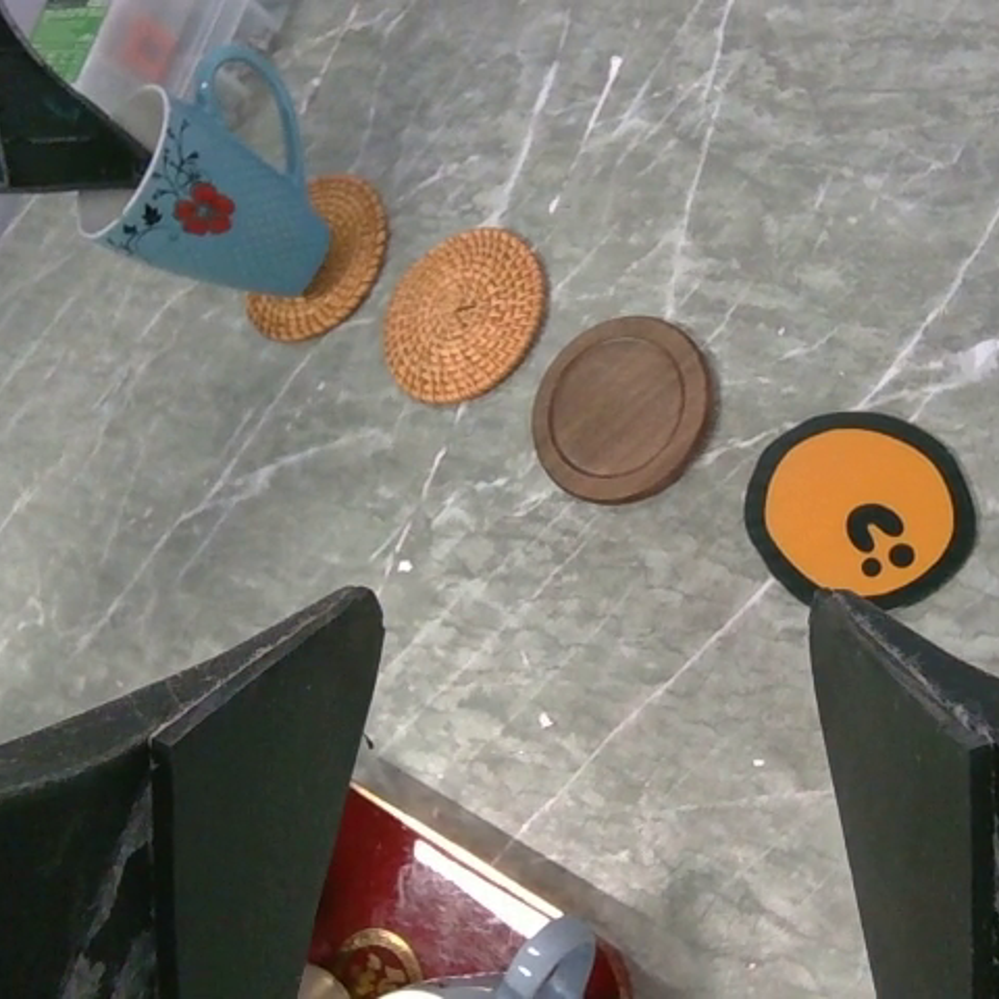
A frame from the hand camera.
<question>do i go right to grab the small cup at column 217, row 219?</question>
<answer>no</answer>
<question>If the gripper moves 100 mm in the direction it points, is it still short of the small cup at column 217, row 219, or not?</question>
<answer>yes</answer>
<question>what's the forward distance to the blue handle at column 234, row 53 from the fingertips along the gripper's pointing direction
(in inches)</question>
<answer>The blue handle at column 234, row 53 is 15 in ahead.</answer>
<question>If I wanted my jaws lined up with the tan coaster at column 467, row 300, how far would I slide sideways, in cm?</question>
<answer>It's 8 cm to the left.</answer>
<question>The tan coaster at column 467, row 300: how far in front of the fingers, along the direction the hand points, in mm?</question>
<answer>Roughly 299 mm ahead of the tips.</answer>
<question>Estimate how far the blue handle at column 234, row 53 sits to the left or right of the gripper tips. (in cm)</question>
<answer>Just about 19 cm to the left.</answer>
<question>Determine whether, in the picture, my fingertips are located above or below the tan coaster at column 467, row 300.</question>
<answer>In the picture, the fingertips are below the tan coaster at column 467, row 300.</answer>
